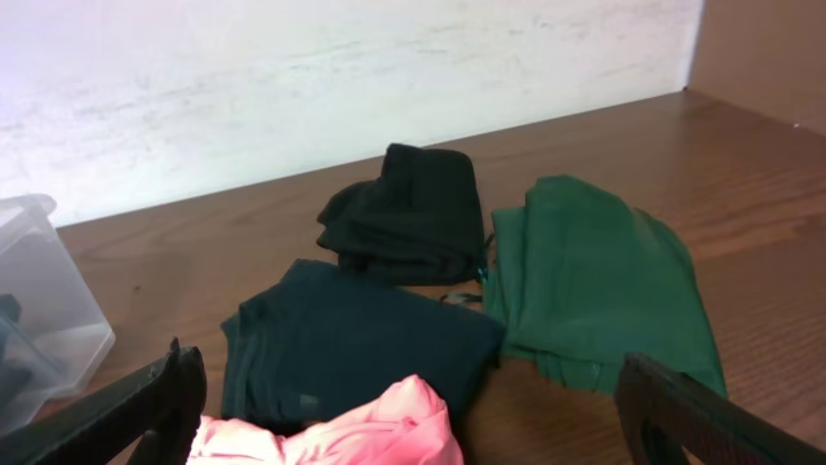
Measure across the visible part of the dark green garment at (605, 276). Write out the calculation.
Actual span ≈ 13.8 cm
Edges: (603, 392), (607, 193)
Span in pixels = √((607 - 603)² + (392 - 193)²) = 199 px
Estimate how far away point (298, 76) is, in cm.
55.5
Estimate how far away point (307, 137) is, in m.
0.598
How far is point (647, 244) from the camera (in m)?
0.283
